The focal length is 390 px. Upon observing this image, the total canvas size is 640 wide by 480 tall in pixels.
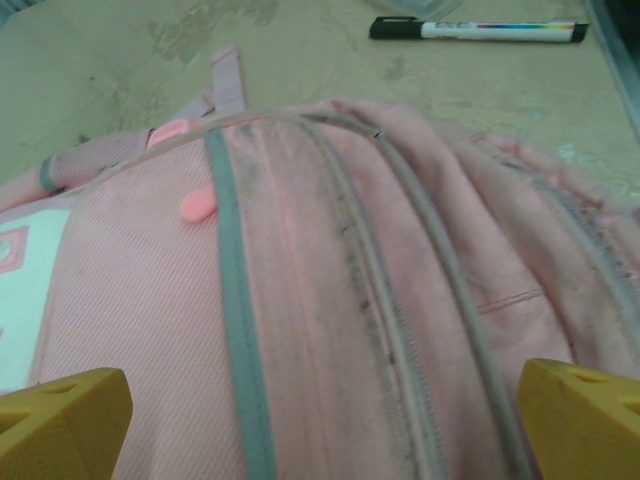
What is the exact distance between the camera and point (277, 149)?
0.548 ft

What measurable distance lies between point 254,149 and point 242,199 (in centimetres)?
2.5

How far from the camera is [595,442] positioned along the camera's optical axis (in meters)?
0.069

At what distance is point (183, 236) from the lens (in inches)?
6.60

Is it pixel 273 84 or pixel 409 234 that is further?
pixel 273 84

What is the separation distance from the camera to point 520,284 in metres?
0.131

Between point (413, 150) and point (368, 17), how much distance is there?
20.5 centimetres

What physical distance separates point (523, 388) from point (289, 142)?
0.405 ft

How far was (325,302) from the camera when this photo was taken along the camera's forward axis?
0.132m

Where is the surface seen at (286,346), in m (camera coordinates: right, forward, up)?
(-0.010, 0.131, -0.037)

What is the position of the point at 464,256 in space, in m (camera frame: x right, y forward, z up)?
(0.054, 0.142, -0.007)

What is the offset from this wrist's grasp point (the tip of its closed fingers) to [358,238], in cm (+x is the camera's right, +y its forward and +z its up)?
(1.4, 4.2, 3.4)

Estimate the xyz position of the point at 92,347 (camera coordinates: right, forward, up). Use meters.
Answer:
(-0.093, 0.161, -0.046)

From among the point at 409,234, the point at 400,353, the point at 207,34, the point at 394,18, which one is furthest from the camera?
the point at 207,34

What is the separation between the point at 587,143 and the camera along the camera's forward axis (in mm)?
210

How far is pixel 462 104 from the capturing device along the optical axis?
0.813 feet

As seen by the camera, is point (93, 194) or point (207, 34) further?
point (207, 34)

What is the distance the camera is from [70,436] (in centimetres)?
7.4

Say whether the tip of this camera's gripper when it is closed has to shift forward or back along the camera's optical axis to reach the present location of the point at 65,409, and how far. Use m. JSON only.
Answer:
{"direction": "back", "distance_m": 0.021}

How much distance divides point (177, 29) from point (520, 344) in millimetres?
439

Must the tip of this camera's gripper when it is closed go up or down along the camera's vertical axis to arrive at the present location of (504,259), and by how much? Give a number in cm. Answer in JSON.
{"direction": "up", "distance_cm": 2.7}

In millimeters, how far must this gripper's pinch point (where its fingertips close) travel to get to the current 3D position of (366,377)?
30

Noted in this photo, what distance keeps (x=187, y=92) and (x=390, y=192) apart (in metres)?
0.275

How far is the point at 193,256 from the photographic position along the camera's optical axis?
162mm

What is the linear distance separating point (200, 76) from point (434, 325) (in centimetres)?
32.6

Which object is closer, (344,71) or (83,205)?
(83,205)

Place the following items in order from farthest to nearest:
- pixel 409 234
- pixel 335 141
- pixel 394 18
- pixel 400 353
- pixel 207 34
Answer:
pixel 207 34, pixel 394 18, pixel 335 141, pixel 409 234, pixel 400 353
